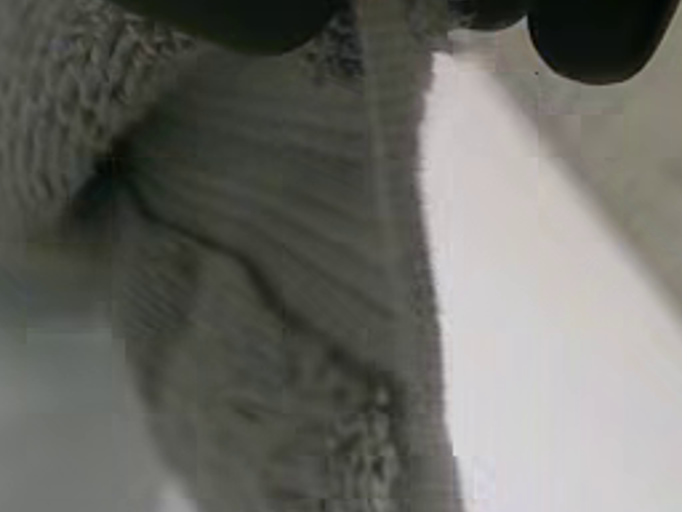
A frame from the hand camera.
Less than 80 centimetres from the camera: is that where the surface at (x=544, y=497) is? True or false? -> True
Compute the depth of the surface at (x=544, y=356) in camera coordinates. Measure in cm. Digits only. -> 53.7
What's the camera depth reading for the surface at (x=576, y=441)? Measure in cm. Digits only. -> 50.3
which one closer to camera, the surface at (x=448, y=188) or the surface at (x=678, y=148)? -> surface at (x=448, y=188)
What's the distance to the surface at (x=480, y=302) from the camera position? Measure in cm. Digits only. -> 52.8
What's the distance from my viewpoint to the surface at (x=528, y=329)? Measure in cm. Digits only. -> 54.4
